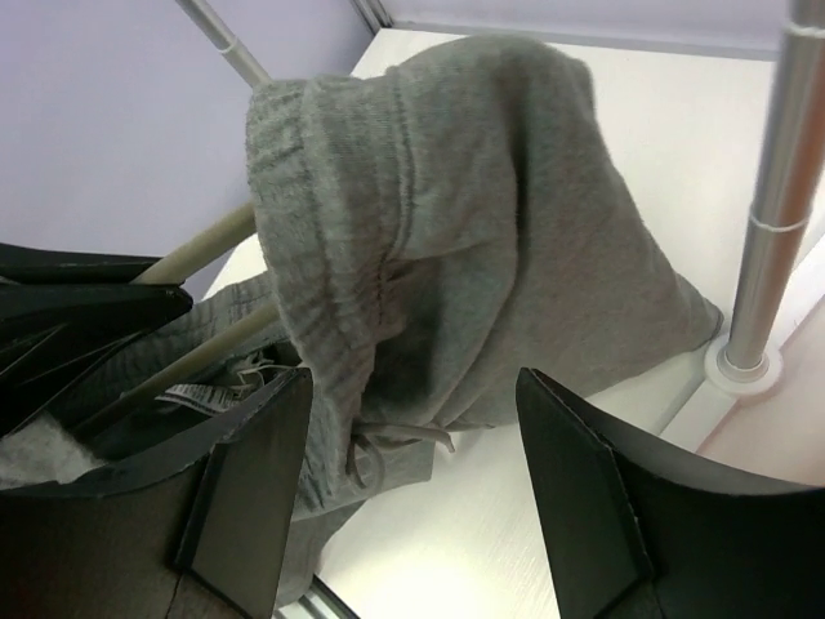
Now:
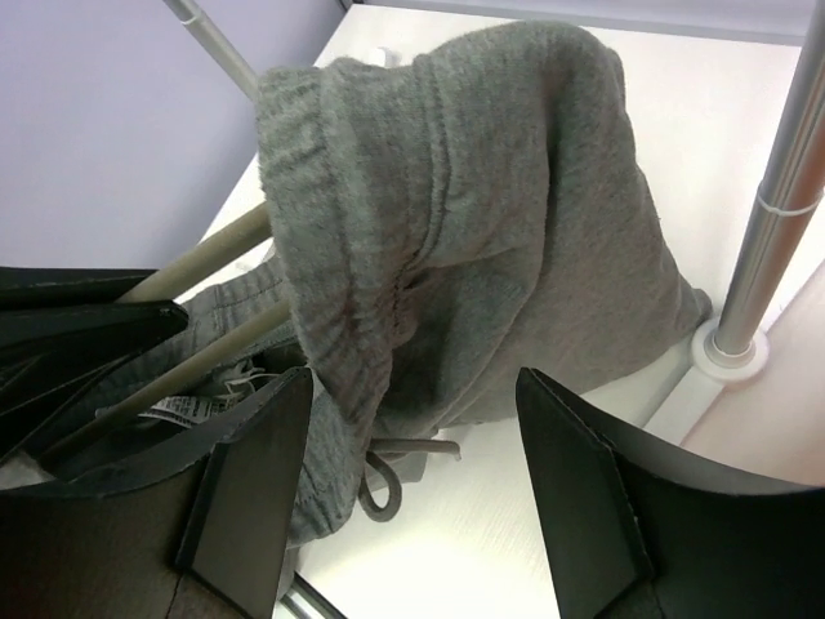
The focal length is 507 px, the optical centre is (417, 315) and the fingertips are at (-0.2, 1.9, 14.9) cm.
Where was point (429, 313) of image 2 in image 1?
[421, 309]
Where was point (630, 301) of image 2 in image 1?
[623, 301]
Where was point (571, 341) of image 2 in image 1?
[567, 339]
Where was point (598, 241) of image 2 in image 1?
[577, 240]
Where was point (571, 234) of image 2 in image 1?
[546, 231]
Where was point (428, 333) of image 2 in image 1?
[422, 329]
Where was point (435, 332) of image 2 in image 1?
[428, 328]
